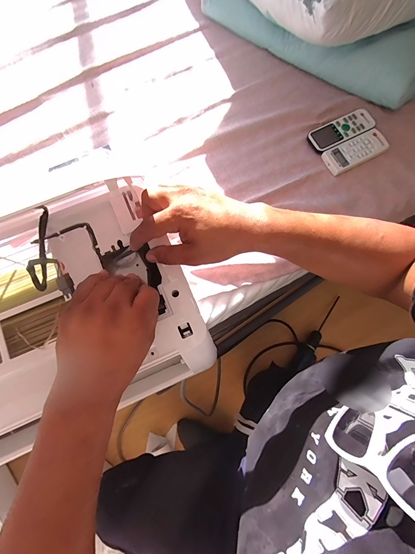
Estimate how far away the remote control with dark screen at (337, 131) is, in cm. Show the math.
Edge pixels: (310, 144), (371, 115)
True span across the line of sight: about 14.4 cm
Span in the image = sqrt((371 - 310)^2 + (144 - 115)^2) = 68 px
Focal length: about 260 px
Depth = focal length * true span / span in the image = 260 * 14.4 / 68 = 55.1 cm
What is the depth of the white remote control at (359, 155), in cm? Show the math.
Edge pixels: (326, 167), (385, 137)
True span across the line of sight: about 13.9 cm
Span in the image = sqrt((385 - 326)^2 + (167 - 137)^2) = 66 px
Depth = focal length * true span / span in the image = 260 * 13.9 / 66 = 54.8 cm
